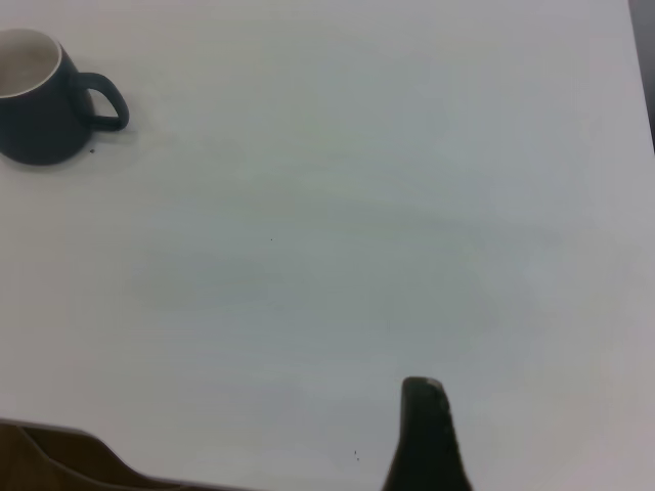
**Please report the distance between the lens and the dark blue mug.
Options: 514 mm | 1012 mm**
514 mm

